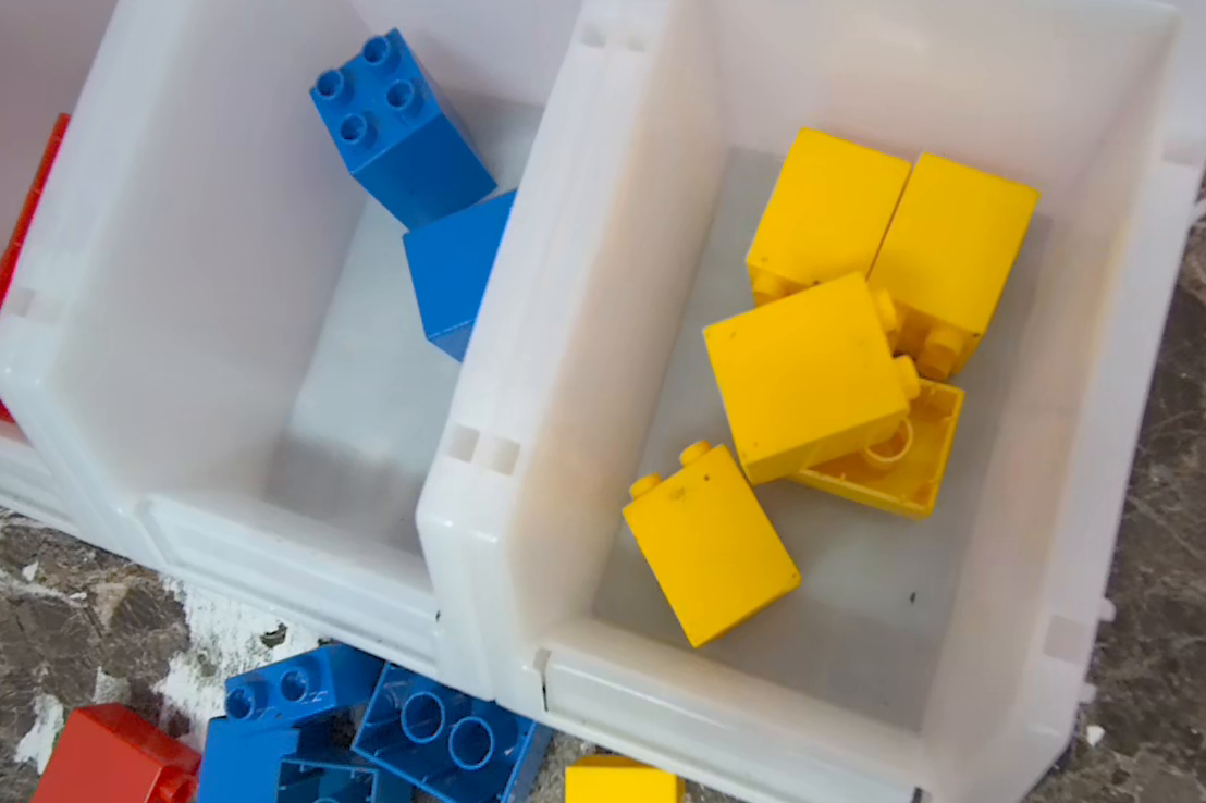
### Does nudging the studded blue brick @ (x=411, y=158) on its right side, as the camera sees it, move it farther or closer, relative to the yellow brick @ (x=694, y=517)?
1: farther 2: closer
1

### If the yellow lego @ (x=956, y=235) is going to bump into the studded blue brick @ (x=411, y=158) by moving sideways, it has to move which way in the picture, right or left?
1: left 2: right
1

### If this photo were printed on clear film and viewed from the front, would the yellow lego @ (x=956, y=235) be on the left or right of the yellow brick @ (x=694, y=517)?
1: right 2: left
1

